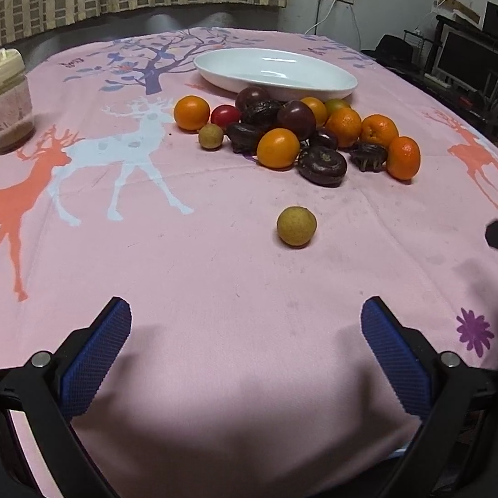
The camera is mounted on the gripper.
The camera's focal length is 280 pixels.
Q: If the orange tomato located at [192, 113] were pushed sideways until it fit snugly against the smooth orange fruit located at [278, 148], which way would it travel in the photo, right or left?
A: right
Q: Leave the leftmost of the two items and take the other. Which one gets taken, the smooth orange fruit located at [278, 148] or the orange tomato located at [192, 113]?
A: the smooth orange fruit
